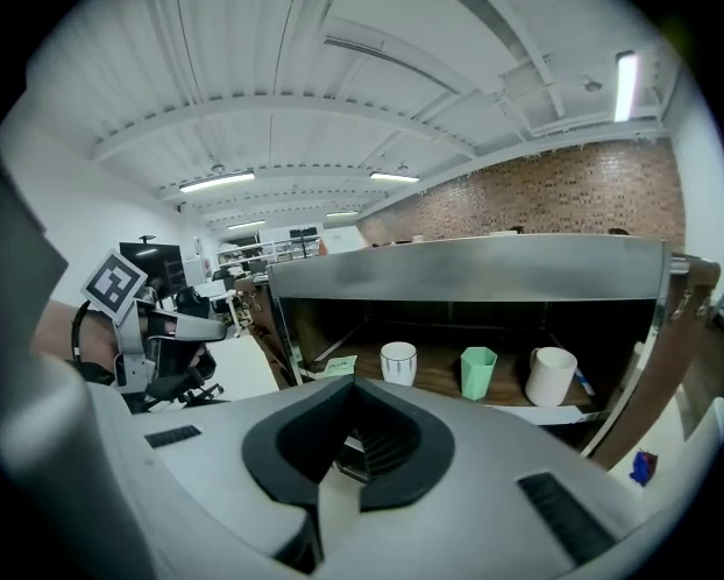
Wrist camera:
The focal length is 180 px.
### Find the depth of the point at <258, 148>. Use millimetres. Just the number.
1949

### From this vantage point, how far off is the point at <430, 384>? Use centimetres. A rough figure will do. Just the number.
35

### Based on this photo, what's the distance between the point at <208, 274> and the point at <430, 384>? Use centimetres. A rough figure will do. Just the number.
400

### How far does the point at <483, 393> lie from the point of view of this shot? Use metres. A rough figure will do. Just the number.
0.28

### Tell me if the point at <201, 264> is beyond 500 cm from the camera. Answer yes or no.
No.

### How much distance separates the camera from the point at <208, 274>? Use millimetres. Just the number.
2784

